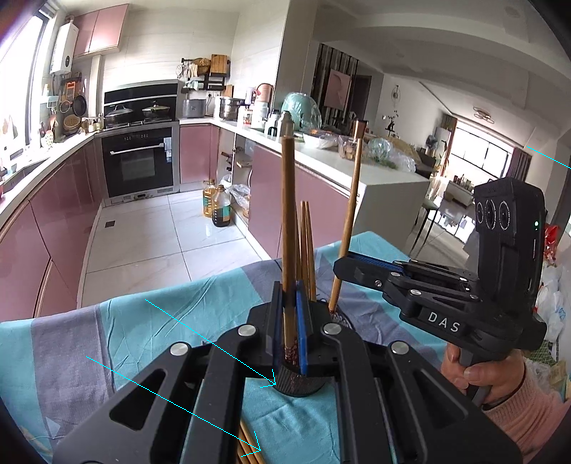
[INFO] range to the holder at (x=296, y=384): 18.1 cm.
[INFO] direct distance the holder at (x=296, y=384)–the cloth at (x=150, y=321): 20.8 cm.
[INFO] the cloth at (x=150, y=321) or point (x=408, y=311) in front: Point (x=408, y=311).
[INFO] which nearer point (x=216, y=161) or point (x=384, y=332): Point (x=384, y=332).
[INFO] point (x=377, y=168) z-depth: 86.7 cm.
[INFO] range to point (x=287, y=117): 115.4 cm.
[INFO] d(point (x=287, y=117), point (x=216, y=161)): 105.1 cm.
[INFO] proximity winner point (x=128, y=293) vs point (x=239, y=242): Point (x=128, y=293).
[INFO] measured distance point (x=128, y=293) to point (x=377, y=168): 145.6 cm.
